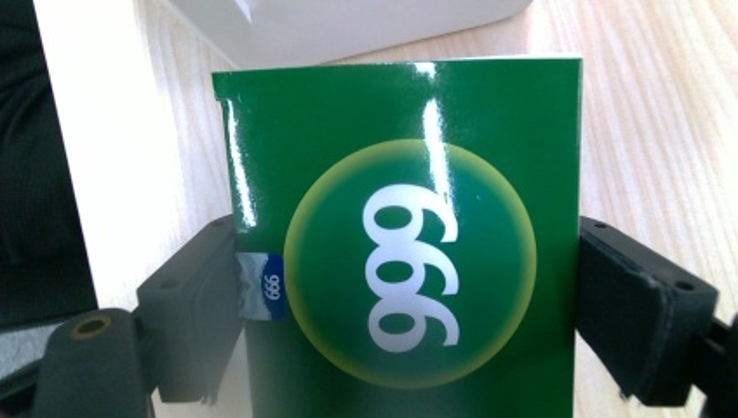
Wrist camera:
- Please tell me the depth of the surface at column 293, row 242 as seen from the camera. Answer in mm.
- 80 millimeters.
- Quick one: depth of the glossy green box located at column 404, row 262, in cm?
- 7.9 centimeters.
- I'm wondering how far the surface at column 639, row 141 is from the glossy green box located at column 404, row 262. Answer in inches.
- 7.2 inches.
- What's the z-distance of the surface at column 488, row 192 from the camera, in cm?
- 7.7 centimeters.
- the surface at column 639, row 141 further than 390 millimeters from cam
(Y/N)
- N.
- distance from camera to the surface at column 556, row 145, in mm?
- 77 millimeters.
